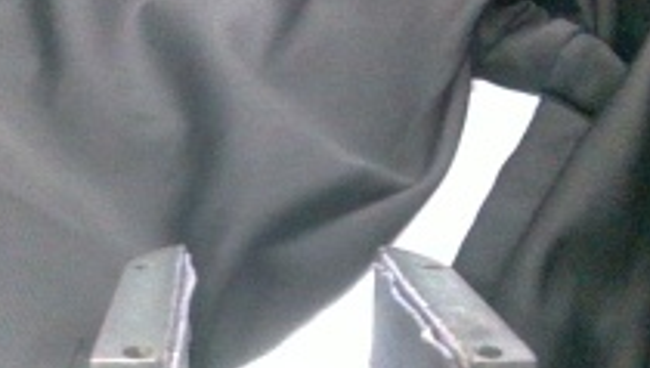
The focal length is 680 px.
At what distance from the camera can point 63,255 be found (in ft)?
0.425

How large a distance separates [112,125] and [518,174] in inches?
3.52

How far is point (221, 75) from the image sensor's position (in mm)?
160

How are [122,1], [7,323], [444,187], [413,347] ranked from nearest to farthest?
[413,347] < [7,323] < [444,187] < [122,1]

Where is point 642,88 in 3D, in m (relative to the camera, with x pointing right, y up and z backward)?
(0.065, 0.019, -0.154)

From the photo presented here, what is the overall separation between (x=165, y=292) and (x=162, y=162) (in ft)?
0.216

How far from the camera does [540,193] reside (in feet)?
0.470

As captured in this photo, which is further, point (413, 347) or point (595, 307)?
point (595, 307)

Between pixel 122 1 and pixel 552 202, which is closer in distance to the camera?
pixel 552 202

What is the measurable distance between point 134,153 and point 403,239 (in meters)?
0.062

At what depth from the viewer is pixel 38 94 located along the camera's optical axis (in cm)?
15.9

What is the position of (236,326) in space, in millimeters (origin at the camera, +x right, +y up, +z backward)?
(-15, -24, -112)

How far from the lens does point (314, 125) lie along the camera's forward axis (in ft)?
0.502

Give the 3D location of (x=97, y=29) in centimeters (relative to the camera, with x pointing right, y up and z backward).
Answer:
(-5.8, 3.9, -16.8)

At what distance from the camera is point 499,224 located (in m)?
0.137

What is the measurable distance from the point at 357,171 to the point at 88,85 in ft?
0.231

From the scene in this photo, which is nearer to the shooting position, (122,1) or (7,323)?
(7,323)

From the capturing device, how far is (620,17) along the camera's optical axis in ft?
0.576

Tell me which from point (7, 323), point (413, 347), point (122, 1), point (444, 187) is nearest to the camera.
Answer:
point (413, 347)

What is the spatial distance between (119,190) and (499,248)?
78mm

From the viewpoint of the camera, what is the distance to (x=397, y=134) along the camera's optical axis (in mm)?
154

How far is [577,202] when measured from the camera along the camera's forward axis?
0.137m
